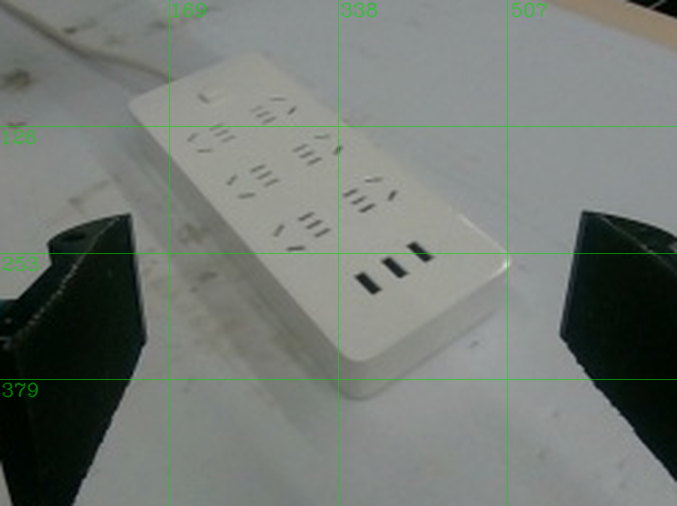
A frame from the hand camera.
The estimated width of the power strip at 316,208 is 90 mm.
